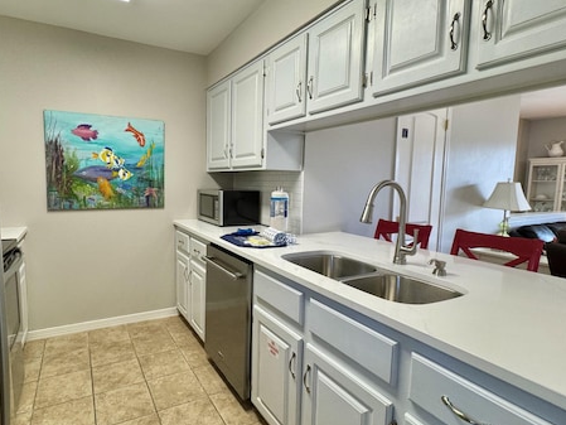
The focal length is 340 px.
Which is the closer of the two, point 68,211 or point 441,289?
point 441,289

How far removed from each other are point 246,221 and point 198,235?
534 mm

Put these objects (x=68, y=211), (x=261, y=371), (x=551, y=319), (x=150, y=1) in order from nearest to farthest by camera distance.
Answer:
(x=551, y=319) → (x=261, y=371) → (x=150, y=1) → (x=68, y=211)

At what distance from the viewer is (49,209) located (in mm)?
2528

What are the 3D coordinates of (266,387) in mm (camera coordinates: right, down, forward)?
(-97, 906, 1753)

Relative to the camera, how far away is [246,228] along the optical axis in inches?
105

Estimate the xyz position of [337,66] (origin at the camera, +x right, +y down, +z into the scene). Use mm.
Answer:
(259, -740, 1757)

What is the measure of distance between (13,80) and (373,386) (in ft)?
10.0

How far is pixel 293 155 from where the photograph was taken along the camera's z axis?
243 cm

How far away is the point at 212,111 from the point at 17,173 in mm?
1694

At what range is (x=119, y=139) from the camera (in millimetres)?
2747

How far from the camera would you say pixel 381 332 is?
115 cm

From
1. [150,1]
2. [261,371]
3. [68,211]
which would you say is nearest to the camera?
[261,371]

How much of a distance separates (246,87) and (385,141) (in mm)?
1207

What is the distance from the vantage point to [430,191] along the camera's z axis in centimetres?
341

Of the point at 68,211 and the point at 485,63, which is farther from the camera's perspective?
the point at 68,211

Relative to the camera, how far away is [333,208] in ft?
8.66

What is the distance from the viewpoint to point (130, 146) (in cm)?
281

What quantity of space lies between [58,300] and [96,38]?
87.6 inches

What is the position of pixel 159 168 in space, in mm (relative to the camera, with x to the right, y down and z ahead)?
(-1152, -409, 2983)

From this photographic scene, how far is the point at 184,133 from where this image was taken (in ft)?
10.2

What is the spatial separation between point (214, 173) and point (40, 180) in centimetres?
152
